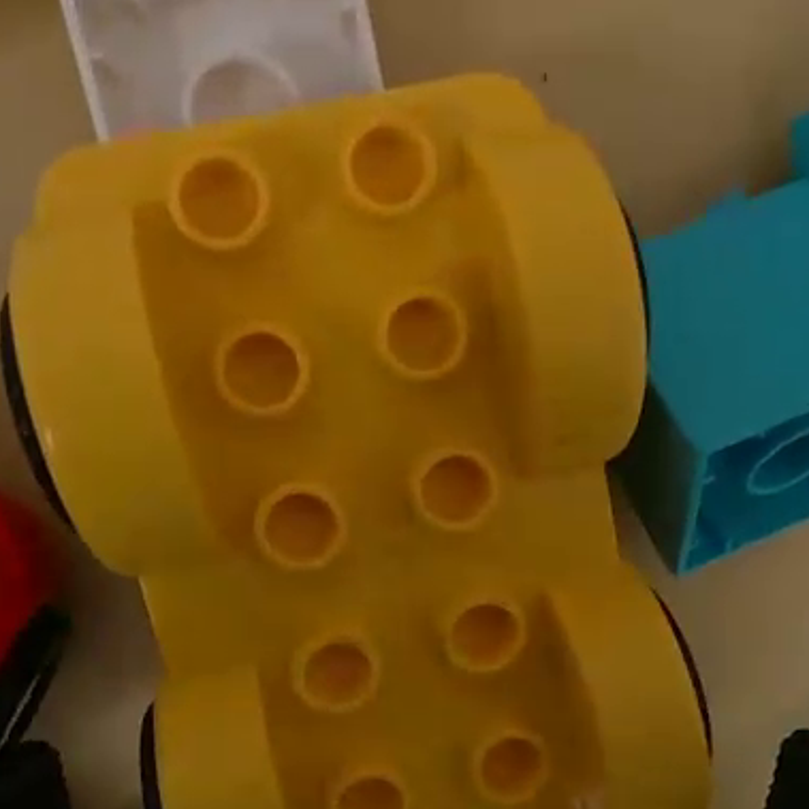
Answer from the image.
best vertical move in the frame to get away from the whitish block at <218, 45>: down
Direction to move the gripper sideways, away from the whitish block at <218, 45>: right.
